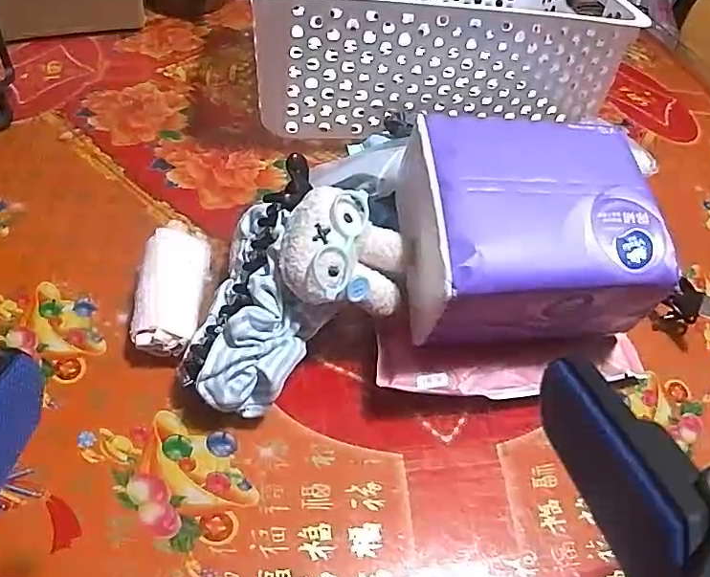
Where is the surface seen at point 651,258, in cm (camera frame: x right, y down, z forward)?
(13.7, -0.8, 24.8)

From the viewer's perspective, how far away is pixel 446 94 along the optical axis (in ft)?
1.279

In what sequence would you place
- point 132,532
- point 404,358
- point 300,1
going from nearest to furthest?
point 132,532
point 404,358
point 300,1

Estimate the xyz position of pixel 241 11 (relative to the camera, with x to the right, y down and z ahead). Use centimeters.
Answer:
(-12.2, -30.2, 58.4)

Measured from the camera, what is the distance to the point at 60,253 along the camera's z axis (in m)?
0.322

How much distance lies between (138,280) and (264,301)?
0.103m

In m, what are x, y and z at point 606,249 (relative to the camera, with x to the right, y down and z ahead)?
(0.112, -0.014, 0.246)

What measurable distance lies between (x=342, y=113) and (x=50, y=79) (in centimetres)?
27.9

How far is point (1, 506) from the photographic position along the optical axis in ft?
0.709

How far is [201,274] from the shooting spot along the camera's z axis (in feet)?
0.984

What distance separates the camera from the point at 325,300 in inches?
9.99

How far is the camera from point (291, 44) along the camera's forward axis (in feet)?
1.141

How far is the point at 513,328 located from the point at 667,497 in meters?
0.198

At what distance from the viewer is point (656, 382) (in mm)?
308

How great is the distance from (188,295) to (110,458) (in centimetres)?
9.1

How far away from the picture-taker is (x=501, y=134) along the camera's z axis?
270 mm

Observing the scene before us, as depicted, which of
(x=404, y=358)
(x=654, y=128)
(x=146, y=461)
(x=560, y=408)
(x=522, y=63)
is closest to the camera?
(x=560, y=408)

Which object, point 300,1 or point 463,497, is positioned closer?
point 463,497

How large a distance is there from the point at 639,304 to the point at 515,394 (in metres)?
0.075

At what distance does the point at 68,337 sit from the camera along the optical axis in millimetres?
284

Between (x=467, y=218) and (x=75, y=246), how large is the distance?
0.760 feet

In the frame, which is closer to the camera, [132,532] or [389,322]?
[132,532]

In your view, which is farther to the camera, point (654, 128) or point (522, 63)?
point (654, 128)
